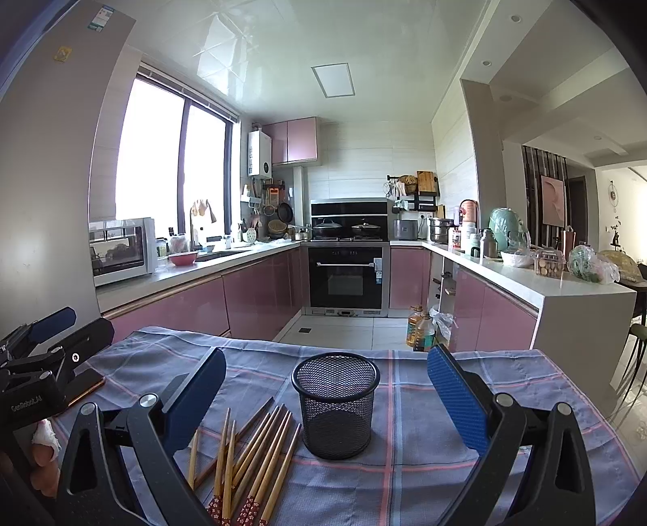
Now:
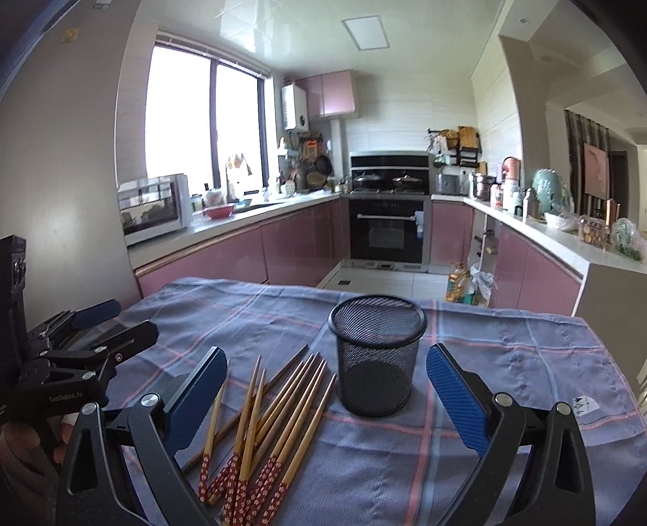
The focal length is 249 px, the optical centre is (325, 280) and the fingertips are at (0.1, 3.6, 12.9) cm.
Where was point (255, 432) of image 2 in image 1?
[231, 476]
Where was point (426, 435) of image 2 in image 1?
[388, 472]
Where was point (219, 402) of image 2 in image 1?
[195, 449]
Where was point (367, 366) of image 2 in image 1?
[329, 415]
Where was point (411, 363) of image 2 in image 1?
[369, 410]
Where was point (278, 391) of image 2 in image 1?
[249, 440]
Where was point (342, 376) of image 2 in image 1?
[307, 425]
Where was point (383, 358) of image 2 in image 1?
[343, 408]
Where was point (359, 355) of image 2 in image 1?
[321, 407]
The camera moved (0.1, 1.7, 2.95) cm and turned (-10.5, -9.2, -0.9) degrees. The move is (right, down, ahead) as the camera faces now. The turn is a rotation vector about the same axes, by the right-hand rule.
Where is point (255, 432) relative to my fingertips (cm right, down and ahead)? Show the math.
Match in image 1: (231, 476)
Lens distortion: too large to triangulate
Depth ≈ 20.2 cm
Right of the camera ≈ -6.8 cm
Down from the camera ≈ 14.8 cm
Offset = (right, down, depth) - fingertips = (-6.8, 14.8, 20.2) - (0.1, 3.6, 12.9) = (-6.9, 11.2, 7.3) cm
Between the fingers? no
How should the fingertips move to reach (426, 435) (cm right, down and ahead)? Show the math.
Match in image 1: (388, 472)
Lens distortion: too large to triangulate
Depth ≈ 18.4 cm
Right of the camera ≈ 9.4 cm
Down from the camera ≈ 14.4 cm
Offset = (right, down, depth) - fingertips = (9.4, 14.4, 18.4) - (0.1, 3.6, 12.9) = (9.3, 10.8, 5.5) cm
Between the fingers? no
